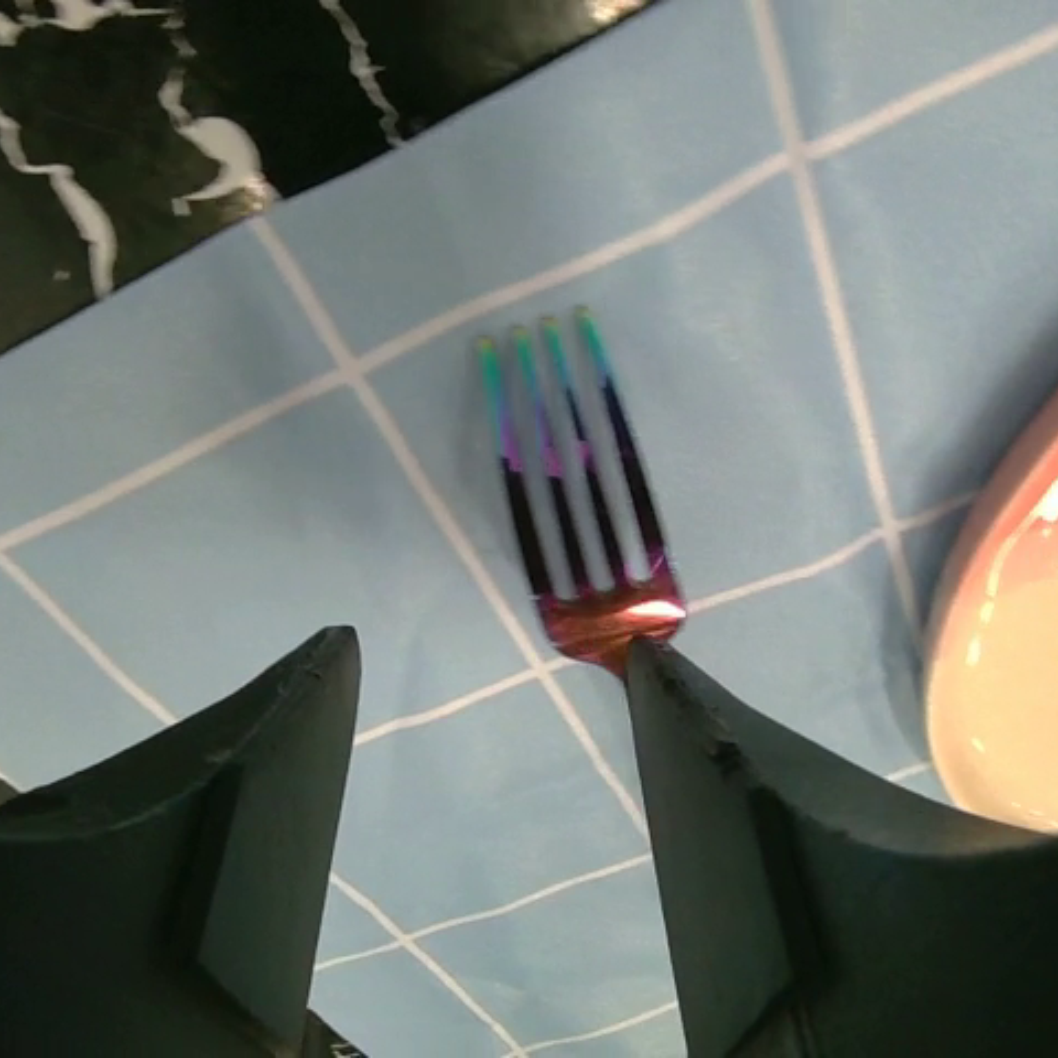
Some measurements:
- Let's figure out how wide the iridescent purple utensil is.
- roughly 1.0 inches
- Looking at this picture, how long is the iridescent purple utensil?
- roughly 2.5 inches
